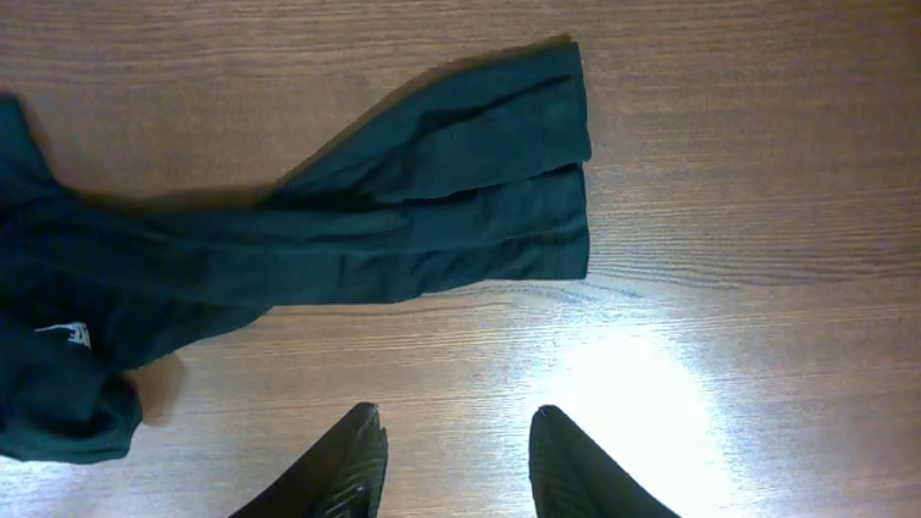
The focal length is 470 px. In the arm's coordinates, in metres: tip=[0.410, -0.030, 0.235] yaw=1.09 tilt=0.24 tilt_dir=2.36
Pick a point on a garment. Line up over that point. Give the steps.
Garment: at (436, 207)
Where the gripper would land: (433, 241)
Offset right in the image ~ 0.002 m
Offset up in the image ~ 0.022 m
Image right, in the arm's axes = (cos(yaw), sin(yaw)) = (cos(1.09), sin(1.09)) = (0.462, 0.887)
Image up, in the arm's axes = (-sin(yaw), cos(yaw)) = (-0.887, 0.462)
Move = offset right * image right + offset up * image up = 0.002 * (0.462, 0.887) + 0.022 * (-0.887, 0.462) = (-0.019, 0.012) m
Goal = tip + move = (0.410, -0.030) + (-0.019, 0.012) = (0.391, -0.018) m
Length of the move = sqrt((-0.019)**2 + 0.012**2) = 0.022 m
Lined up before the move (within 0.02 m)? 0.022 >= 0.02, so no
